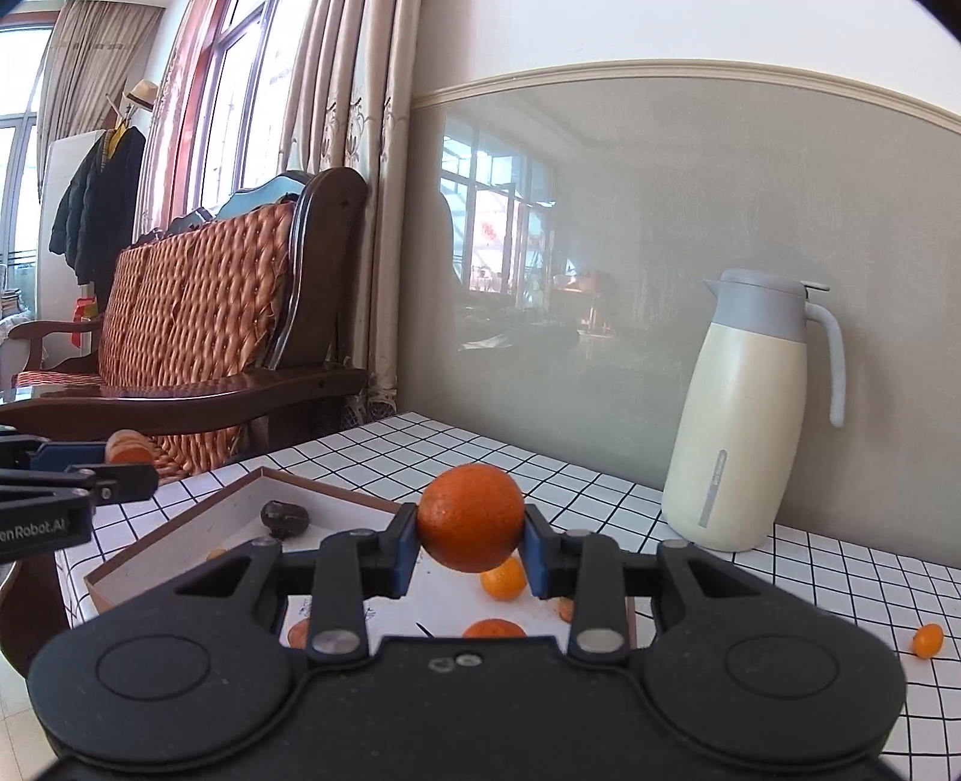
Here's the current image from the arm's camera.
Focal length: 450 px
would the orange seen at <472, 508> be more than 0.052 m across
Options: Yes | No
No
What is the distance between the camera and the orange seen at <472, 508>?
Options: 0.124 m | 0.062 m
0.124 m
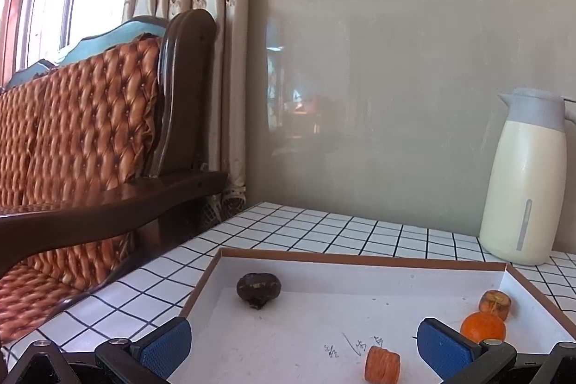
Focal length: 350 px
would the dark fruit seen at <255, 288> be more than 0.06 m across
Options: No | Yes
No
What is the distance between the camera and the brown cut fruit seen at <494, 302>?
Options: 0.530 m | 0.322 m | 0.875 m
0.322 m
